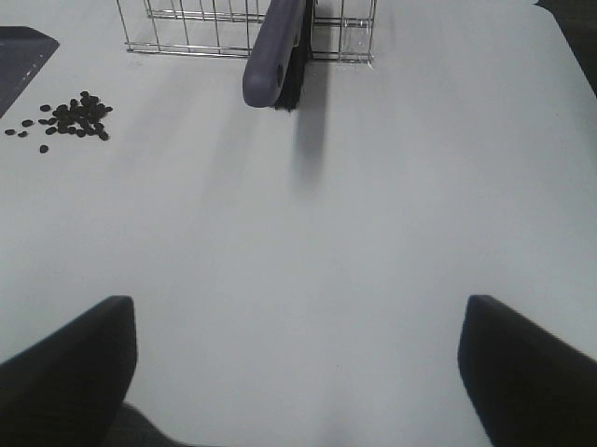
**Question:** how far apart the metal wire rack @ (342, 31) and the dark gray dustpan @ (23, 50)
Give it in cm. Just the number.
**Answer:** 39.1

